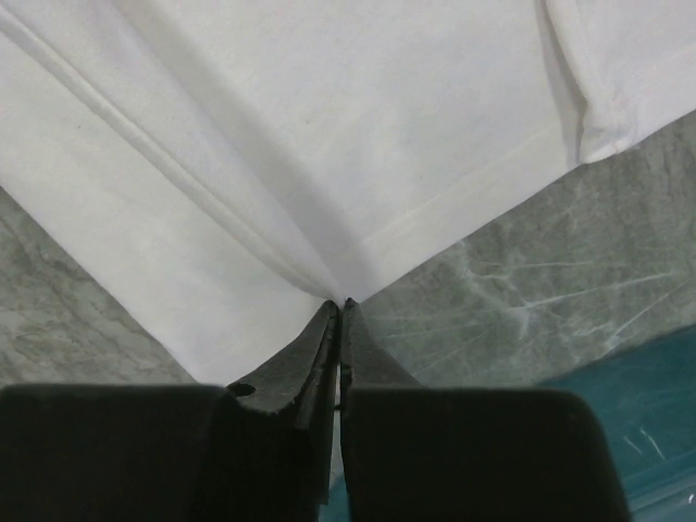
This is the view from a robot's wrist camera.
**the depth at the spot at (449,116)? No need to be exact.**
17 cm from the camera.

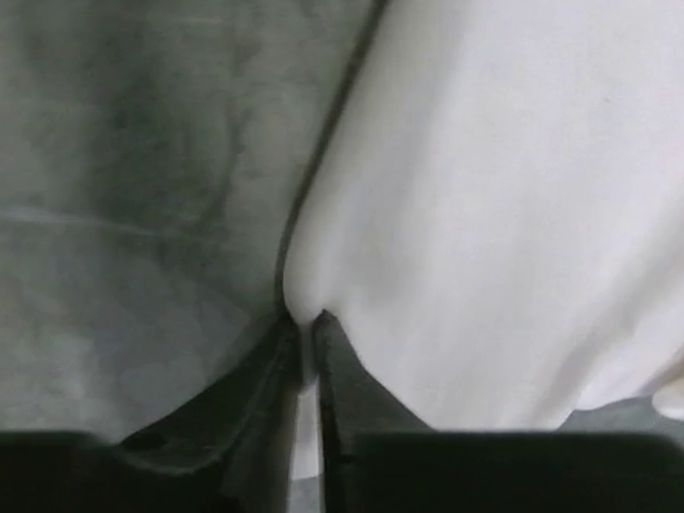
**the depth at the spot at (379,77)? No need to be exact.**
11 cm from the camera.

